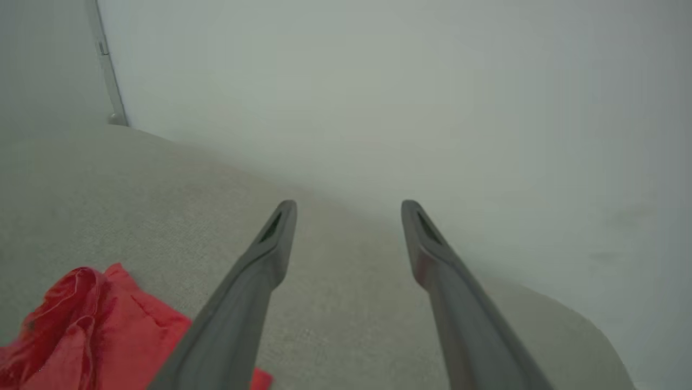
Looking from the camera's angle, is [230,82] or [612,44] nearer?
[612,44]

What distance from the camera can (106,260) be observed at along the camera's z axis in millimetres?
310

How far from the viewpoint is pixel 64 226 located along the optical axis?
1.108ft

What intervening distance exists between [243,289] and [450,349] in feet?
0.182

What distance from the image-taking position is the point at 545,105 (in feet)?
1.448

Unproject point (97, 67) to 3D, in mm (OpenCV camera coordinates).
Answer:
(-795, -402, 819)

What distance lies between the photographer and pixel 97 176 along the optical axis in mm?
436

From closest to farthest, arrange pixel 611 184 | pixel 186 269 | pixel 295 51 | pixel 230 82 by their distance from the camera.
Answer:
1. pixel 186 269
2. pixel 611 184
3. pixel 295 51
4. pixel 230 82

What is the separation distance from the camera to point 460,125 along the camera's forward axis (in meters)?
0.510

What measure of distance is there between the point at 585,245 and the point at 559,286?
0.115m

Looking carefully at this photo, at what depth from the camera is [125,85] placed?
87.5cm

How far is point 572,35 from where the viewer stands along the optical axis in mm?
389

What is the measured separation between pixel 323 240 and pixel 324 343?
0.157m

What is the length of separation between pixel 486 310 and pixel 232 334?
0.201ft

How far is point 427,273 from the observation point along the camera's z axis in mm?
82

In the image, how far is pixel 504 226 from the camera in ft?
1.838

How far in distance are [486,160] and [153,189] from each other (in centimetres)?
60.5

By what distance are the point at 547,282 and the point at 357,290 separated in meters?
0.496

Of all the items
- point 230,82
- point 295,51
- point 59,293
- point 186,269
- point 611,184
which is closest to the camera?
point 59,293

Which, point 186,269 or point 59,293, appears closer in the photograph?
point 59,293

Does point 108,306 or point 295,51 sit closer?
point 108,306

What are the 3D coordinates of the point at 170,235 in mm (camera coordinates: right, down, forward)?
(-237, 59, 359)

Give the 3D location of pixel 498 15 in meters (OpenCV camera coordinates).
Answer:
(0.250, -0.285, 0.415)
